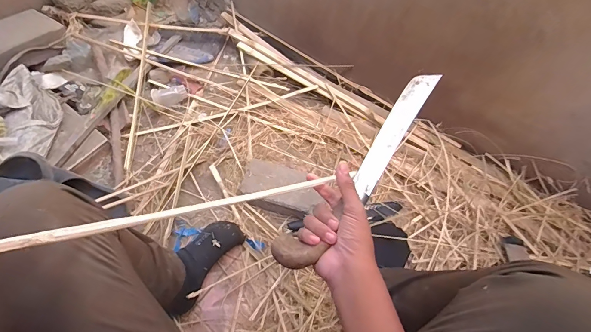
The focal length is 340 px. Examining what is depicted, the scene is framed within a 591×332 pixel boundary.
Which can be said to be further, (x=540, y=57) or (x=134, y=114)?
(x=134, y=114)

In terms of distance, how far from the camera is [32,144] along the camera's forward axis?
0.793 meters

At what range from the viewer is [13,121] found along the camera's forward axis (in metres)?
0.803

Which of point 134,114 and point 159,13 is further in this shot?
point 159,13

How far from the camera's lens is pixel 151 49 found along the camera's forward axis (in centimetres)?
103.0

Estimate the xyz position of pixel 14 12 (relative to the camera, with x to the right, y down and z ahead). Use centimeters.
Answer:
(-89.0, -48.8, 97.9)

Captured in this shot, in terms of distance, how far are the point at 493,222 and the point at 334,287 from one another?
584 mm

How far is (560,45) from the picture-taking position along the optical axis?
65.4cm

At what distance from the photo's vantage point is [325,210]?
45.4cm

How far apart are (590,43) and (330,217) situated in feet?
1.858

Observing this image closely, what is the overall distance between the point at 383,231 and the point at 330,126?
307mm

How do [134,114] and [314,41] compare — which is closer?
[134,114]

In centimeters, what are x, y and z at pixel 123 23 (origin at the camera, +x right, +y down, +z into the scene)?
(-56.6, -46.7, 104.8)

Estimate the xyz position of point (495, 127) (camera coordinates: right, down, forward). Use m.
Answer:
(0.472, -0.094, 0.857)

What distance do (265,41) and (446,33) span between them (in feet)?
1.767

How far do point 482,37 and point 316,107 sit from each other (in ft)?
1.448

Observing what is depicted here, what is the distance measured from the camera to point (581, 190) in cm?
81.3

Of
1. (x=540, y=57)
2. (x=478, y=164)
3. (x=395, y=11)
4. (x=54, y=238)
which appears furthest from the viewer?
(x=478, y=164)

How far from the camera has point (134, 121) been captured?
0.912 meters

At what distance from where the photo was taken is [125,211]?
80.3cm

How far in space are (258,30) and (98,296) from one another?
36.93 inches

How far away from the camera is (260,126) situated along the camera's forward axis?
0.962m

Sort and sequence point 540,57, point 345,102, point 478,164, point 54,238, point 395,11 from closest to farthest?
1. point 54,238
2. point 540,57
3. point 395,11
4. point 478,164
5. point 345,102
